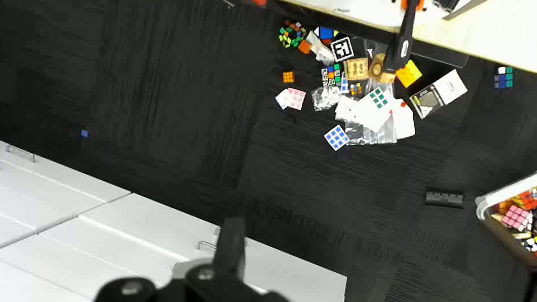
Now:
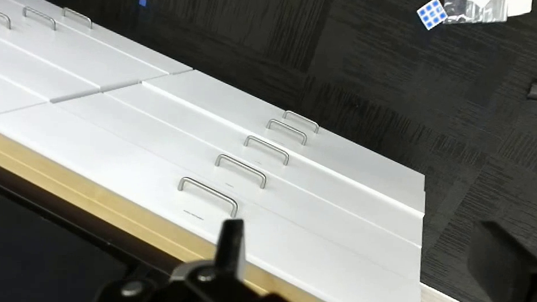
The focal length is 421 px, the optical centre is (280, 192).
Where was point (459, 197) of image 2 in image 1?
[383, 292]
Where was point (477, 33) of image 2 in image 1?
[375, 151]
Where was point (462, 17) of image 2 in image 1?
[361, 140]
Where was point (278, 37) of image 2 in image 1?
[208, 159]
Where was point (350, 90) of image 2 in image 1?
[276, 202]
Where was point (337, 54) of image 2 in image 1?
[261, 172]
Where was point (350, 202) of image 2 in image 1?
out of view
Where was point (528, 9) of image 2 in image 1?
[413, 132]
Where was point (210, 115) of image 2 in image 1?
[143, 242]
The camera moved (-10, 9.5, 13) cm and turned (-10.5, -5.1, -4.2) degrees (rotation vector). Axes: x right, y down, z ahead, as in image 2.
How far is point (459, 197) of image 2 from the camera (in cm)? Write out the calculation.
Match in image 1: (383, 292)
Lens distortion: small
With the camera's turn undone = (383, 292) rotated by (10.5, 5.1, 4.2) degrees = (415, 223)
Shift in x = 415 - 459 = -44 px
Pixels from centre = 415 - 280 = 135 px
Depth = (focal length * move right - pixels from centre * move ahead) / shift = (421 * (-10) - 135 * 13) / (-44) = (-4210 - 1755) / (-44) = -5965 / (-44) = 135.6 cm
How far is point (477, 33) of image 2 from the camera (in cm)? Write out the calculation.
Match in image 1: (375, 151)
Lens distortion: small
With the camera's turn undone = (375, 151) rotated by (10.5, 5.1, 4.2) degrees = (425, 78)
Shift in x = 425 - 477 = -52 px
Pixels from centre = 425 - 280 = 145 px
Depth = (focal length * move right - pixels from centre * move ahead) / shift = (421 * (-10) - 145 * 13) / (-52) = (-4210 - 1885) / (-52) = -6095 / (-52) = 117.2 cm
